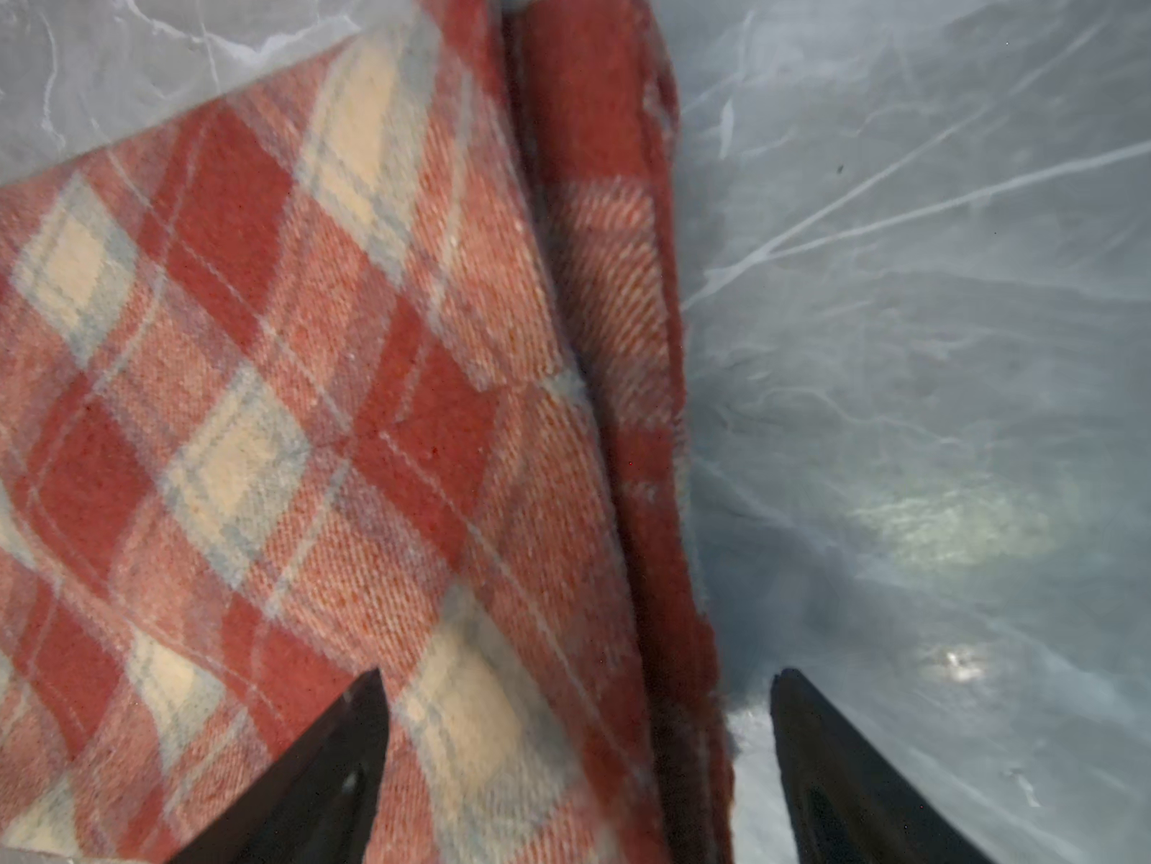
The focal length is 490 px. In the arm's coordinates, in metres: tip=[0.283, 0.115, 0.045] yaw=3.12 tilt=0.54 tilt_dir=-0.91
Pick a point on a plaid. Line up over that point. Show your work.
Plaid: pixel (241, 411)
Spot straight below the gripper: (578, 686)
Gap right in the image ~ -0.096 m
Gap up in the image ~ 0.050 m
Image right, in the arm's axes = (cos(yaw), sin(yaw)) = (cos(3.12), sin(3.12)) = (-1.000, 0.022)
Image up, in the arm's axes = (-sin(yaw), cos(yaw)) = (-0.022, -1.000)
Move = gap right * image right + gap up * image up = -0.096 * (-1.000, 0.022) + 0.050 * (-0.022, -1.000) = (0.095, -0.052) m
Target = tip + move = (0.283, 0.115) + (0.095, -0.052) = (0.378, 0.063) m
Length of the move = sqrt(0.095**2 + (-0.052)**2) = 0.108 m
Lined up already (within 0.02 m)? 0.108 >= 0.02, so no
